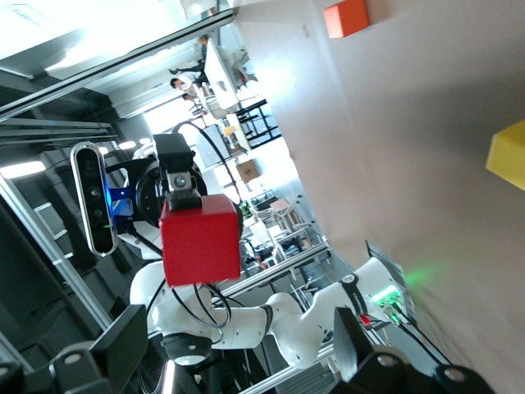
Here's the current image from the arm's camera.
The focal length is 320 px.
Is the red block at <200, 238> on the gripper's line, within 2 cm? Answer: no
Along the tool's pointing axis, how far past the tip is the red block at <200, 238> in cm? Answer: 4.5
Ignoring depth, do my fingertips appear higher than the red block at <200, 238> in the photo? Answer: no
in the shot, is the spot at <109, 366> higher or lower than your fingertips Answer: lower
